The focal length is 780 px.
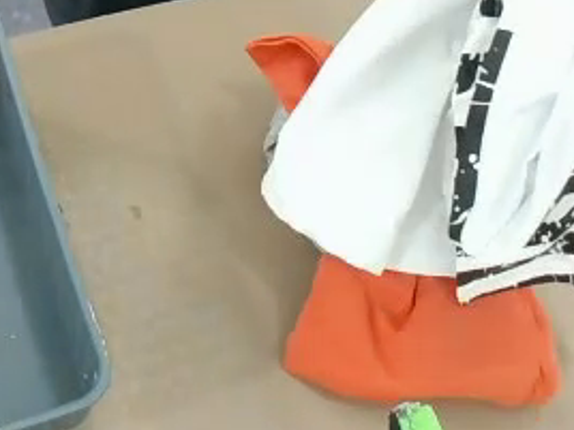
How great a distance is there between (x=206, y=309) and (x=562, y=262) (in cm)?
26.0

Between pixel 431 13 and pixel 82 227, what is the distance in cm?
30.3

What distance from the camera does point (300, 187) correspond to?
1.654ft

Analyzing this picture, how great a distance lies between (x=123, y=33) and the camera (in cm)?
64.7

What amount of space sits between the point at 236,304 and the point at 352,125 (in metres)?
0.174

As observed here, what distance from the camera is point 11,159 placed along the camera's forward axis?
1.843 feet

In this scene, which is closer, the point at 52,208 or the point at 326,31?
the point at 52,208

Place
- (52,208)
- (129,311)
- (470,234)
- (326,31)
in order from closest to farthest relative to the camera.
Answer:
(470,234), (52,208), (129,311), (326,31)

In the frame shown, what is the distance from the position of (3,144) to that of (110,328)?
16.8 cm

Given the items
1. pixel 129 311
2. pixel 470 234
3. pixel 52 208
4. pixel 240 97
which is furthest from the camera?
pixel 240 97

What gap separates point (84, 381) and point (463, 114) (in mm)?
298

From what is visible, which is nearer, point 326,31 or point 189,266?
point 189,266

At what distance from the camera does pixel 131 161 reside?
598 mm

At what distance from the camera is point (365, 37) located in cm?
44.8

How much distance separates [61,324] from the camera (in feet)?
1.714

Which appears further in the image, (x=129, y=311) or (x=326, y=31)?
(x=326, y=31)

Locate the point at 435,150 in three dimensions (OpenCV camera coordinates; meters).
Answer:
(0.093, -0.039, 0.473)

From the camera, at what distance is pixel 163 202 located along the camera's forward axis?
59.1 centimetres

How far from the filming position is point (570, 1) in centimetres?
34.7

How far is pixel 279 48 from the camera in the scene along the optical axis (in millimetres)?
581

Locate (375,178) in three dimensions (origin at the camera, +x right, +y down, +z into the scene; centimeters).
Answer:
(5.6, -2.3, 48.4)

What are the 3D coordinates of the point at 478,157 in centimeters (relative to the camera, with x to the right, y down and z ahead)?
(9.5, -2.8, 37.5)
